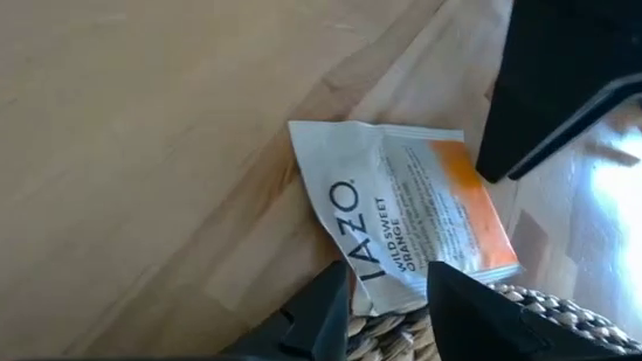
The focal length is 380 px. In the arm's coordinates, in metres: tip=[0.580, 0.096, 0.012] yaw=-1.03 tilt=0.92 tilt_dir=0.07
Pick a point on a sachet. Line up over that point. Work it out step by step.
Sachet: pixel (368, 297)
Where the gripper would land: (391, 277)
Gap right in the image ~ -0.009 m
Gap up in the image ~ -0.007 m
Image right, in the arm's axes = (cos(yaw), sin(yaw)) = (cos(-1.03), sin(-1.03)) = (0.515, -0.857)
Image up, in the arm's axes = (-sin(yaw), cos(yaw)) = (0.857, 0.515)
Move = gap right * image right + gap up * image up = -0.009 * (0.515, -0.857) + (-0.007) * (0.857, 0.515) = (-0.011, 0.004) m
New position = tip + move = (0.580, 0.096) + (-0.011, 0.004) = (0.569, 0.100) m
Length of the move = sqrt((-0.011)**2 + 0.004**2) = 0.012 m
Lined up before the move (within 0.02 m)? 0.012 < 0.02, so yes
